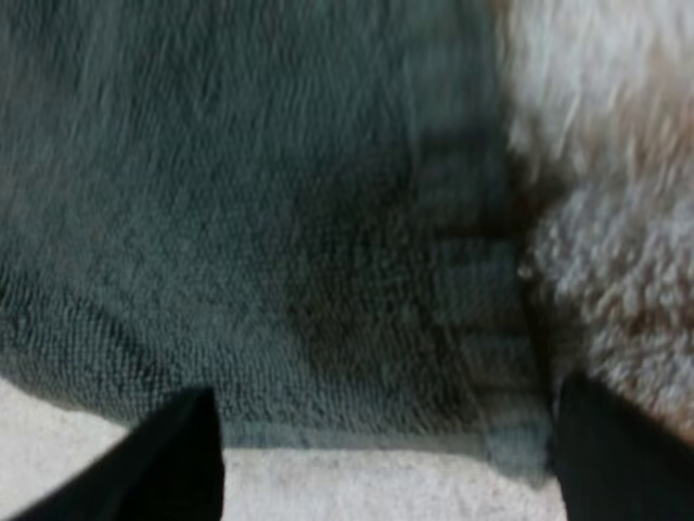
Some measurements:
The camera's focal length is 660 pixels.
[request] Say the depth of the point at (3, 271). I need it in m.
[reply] 0.188
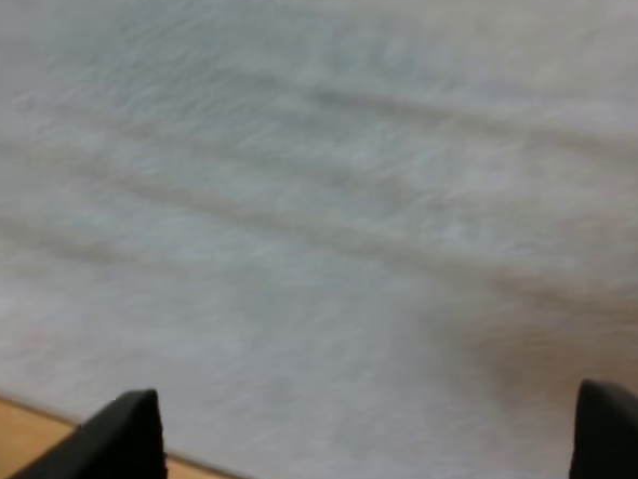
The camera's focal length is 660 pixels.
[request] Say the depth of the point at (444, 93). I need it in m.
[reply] 0.328
